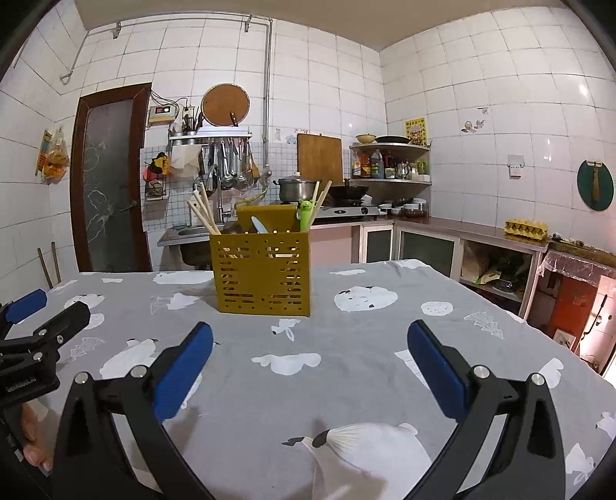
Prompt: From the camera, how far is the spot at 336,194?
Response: 1.657 m

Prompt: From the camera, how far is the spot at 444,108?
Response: 1.556 m

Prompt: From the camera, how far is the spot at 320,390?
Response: 0.205 m

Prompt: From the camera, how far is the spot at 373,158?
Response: 1.978 m

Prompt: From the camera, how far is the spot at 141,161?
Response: 1.257 m

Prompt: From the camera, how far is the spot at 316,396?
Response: 0.196 m

